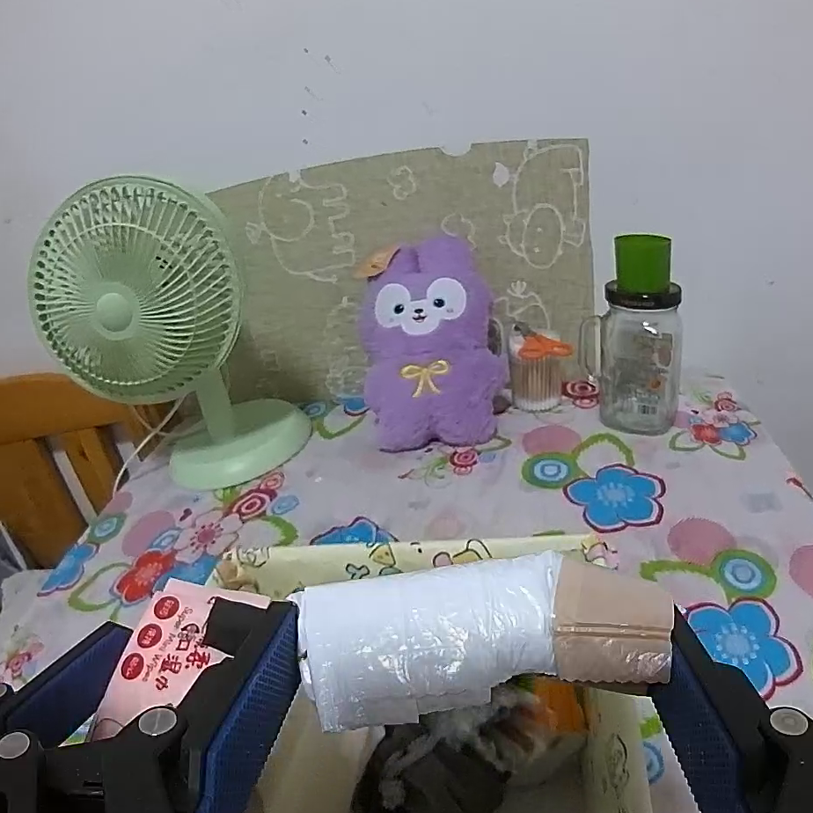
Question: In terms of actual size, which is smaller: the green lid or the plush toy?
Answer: The green lid.

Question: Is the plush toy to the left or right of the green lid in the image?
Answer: Left.

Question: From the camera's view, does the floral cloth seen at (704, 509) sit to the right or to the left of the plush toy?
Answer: Right.

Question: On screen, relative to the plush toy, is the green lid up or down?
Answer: Up.

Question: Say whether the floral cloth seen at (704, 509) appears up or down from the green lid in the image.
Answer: Down.

